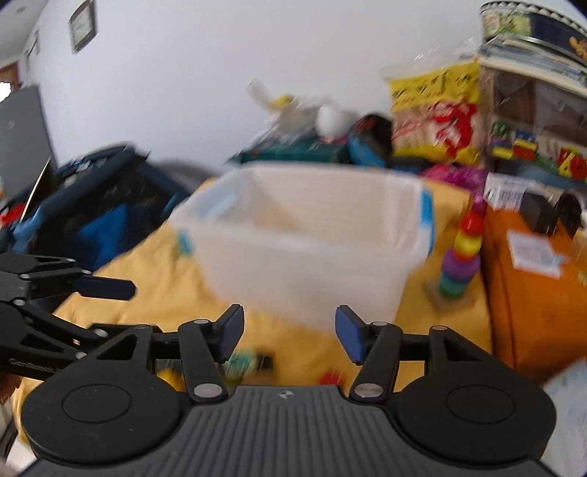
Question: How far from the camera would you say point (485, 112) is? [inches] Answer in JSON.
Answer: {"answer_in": 15.8}

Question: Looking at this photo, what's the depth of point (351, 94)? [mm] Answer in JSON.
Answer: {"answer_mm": 661}

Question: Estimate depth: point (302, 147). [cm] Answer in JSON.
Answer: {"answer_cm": 65.2}

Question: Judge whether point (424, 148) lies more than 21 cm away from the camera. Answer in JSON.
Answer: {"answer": true}

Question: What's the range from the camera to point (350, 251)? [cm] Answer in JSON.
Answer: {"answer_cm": 21.2}

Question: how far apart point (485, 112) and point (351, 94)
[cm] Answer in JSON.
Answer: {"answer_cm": 37.6}

